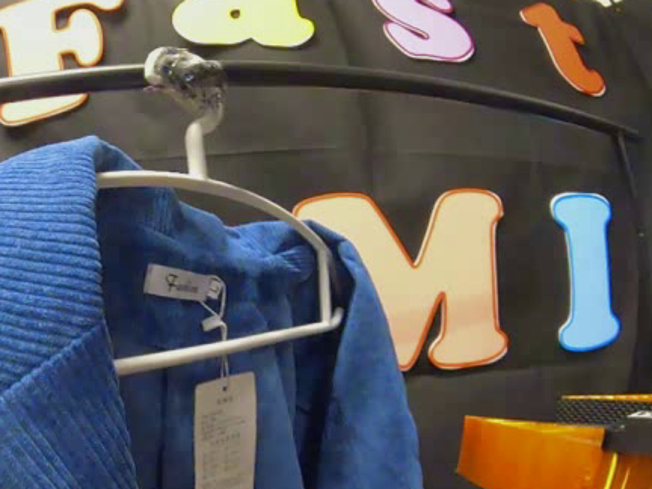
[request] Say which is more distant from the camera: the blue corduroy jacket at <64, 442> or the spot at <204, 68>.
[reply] the spot at <204, 68>
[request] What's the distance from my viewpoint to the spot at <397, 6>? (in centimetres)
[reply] about 79.4 centimetres
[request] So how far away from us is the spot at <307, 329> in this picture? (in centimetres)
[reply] about 28.1 centimetres
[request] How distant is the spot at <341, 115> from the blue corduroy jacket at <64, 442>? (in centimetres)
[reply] about 67.2 centimetres
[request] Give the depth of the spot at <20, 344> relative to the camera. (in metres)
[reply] about 0.107 metres
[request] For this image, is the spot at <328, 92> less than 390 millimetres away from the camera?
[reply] no
